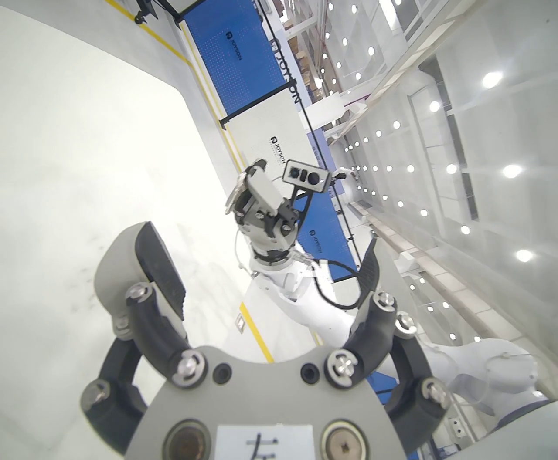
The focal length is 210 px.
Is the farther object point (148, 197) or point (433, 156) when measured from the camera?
point (433, 156)

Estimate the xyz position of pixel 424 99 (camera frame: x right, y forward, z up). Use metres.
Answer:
(4.801, 6.184, 4.087)

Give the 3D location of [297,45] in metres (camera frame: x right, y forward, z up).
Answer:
(1.118, 8.549, 7.940)

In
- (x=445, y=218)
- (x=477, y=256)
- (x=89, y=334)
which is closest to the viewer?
(x=89, y=334)

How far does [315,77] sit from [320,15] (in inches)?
86.61

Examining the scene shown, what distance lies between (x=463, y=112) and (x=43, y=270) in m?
8.044

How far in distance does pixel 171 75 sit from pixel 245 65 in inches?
39.01

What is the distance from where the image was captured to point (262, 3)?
2.308 metres

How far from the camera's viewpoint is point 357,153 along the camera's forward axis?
9.173 meters

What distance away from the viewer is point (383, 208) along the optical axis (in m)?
9.461

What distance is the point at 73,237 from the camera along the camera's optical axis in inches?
8.66

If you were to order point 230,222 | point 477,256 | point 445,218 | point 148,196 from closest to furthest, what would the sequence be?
point 148,196 → point 230,222 → point 477,256 → point 445,218

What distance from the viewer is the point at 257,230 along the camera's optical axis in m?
0.248

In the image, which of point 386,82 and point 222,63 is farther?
point 386,82

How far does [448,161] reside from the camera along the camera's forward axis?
6309mm

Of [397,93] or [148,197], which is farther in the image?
[397,93]

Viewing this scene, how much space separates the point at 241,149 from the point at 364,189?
7406 mm

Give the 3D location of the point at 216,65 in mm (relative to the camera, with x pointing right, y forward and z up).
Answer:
(-705, 2584, 2123)

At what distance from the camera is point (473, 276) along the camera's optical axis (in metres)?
6.511

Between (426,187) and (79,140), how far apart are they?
945.9 centimetres

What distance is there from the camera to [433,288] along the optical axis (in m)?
6.845

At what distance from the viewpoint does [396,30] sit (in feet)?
18.116

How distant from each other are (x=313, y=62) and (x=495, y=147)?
7612 millimetres
